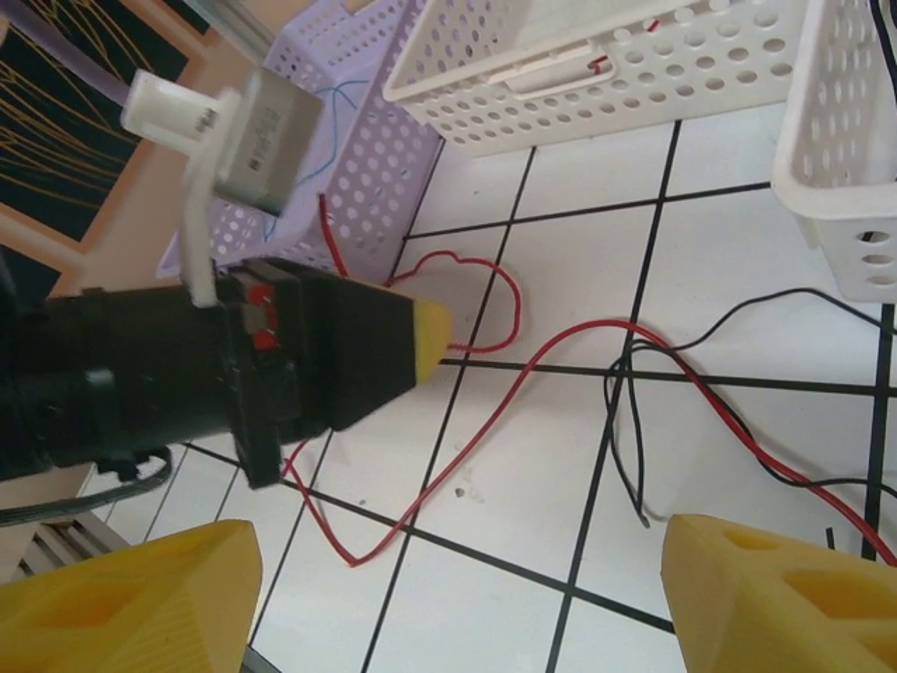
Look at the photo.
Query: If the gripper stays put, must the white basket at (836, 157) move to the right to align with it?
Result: no
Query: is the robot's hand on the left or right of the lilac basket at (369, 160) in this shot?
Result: right
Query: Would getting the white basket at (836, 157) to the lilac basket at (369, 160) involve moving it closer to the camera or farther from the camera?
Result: farther
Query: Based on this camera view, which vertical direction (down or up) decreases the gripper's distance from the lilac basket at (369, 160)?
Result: up
